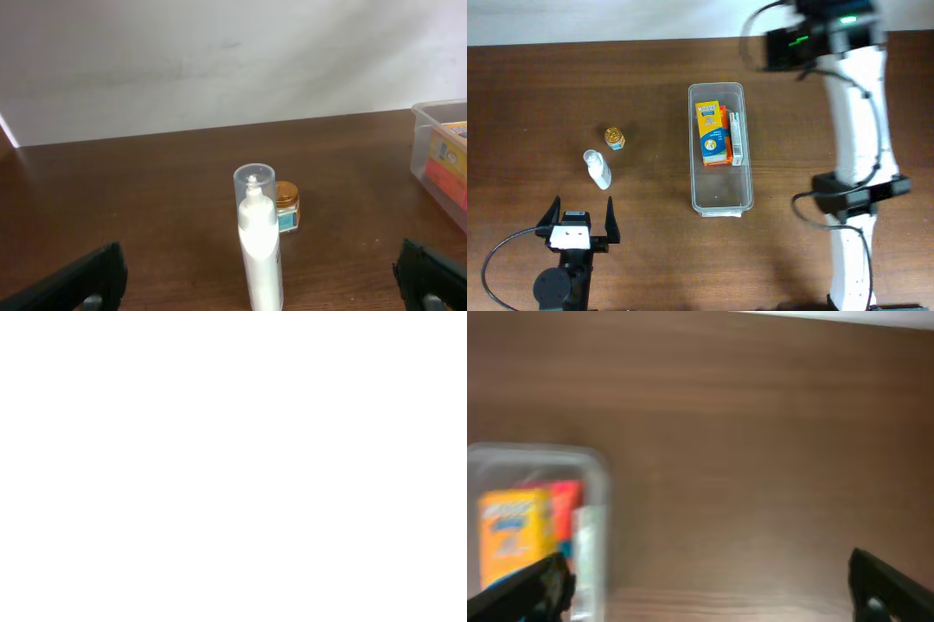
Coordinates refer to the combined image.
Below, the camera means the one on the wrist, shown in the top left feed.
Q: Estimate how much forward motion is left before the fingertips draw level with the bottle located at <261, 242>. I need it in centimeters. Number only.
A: 7.8
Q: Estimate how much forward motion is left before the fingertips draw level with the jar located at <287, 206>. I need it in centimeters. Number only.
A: 18.5
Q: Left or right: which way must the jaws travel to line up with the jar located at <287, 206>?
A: right
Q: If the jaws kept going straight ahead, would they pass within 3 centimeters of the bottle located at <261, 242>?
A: No
